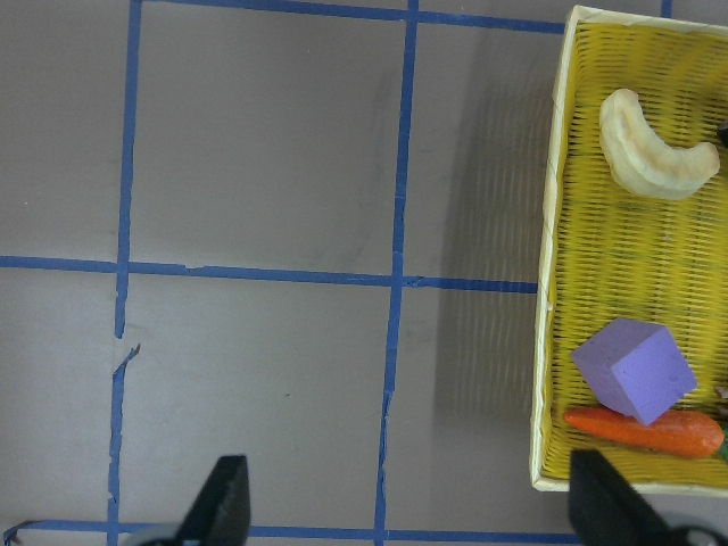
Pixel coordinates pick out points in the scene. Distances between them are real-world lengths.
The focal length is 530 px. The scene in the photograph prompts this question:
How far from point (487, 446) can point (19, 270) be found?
451 millimetres

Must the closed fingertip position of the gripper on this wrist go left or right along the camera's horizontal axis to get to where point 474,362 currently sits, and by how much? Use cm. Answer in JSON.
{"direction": "right", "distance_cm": 8.6}

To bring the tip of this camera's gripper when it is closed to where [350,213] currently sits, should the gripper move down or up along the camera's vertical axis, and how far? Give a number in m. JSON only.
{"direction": "up", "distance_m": 0.111}

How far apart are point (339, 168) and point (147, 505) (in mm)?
354

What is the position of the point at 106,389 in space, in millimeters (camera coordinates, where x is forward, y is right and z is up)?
(472, -238, -108)

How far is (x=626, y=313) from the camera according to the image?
0.489 metres

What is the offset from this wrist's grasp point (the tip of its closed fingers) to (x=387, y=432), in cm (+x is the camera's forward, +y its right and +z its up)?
(32.7, 0.4, -9.1)

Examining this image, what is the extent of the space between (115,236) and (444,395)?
0.329 metres

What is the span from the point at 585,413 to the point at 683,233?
0.629ft

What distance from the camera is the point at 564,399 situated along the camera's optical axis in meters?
0.482

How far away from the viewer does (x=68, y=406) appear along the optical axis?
47.2cm

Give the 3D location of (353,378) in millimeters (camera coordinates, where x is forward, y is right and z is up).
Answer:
(483, -16, -100)

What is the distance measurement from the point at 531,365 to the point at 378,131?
0.259 m

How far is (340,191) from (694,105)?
33.6cm

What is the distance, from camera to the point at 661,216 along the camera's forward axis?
488 mm

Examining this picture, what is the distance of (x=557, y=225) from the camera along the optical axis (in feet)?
1.573

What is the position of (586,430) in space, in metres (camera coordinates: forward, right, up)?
(0.468, 0.192, -0.144)

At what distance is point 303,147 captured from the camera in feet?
1.542

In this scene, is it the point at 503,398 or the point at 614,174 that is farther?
the point at 503,398

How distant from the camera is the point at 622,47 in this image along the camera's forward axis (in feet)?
1.461

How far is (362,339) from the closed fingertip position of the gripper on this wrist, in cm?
32.3

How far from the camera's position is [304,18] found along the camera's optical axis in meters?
0.464

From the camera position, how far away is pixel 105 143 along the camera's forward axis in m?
0.460
